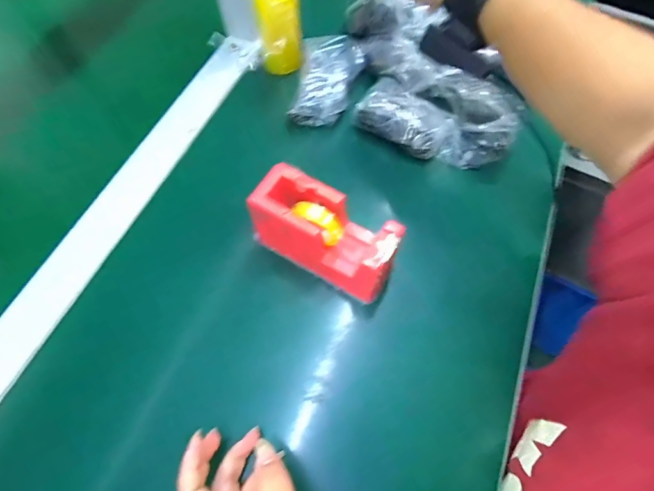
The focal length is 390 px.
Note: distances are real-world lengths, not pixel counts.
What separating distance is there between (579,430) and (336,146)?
1.178 ft

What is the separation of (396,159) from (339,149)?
7.1 centimetres

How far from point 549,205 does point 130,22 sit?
0.805 metres

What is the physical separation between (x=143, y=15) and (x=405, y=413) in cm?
83.7

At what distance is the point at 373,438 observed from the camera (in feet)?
1.153

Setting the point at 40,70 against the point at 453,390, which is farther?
the point at 40,70

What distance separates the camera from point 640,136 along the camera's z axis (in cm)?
26.6

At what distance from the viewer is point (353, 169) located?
470mm

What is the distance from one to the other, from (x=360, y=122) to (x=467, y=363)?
0.284m

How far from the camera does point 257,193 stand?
32.6cm

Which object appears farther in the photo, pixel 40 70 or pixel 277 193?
pixel 40 70

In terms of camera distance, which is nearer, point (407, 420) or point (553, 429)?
point (553, 429)

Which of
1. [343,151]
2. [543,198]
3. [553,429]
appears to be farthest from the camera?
[343,151]

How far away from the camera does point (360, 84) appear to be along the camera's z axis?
18.52 inches

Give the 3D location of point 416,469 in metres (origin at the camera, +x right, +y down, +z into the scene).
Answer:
(0.079, 0.197, 0.339)

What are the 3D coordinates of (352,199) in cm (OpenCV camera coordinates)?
(3.2, -5.7, 47.6)

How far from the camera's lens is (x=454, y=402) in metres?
0.355

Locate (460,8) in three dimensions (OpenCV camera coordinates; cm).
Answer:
(11.0, -19.5, 31.5)

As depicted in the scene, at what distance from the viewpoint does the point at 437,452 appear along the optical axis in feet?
1.125

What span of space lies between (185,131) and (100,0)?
0.458 metres

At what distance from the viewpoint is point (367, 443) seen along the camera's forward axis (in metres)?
0.349

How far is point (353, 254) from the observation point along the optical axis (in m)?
0.352

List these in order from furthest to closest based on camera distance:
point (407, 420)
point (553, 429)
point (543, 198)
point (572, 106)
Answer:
point (543, 198), point (407, 420), point (572, 106), point (553, 429)
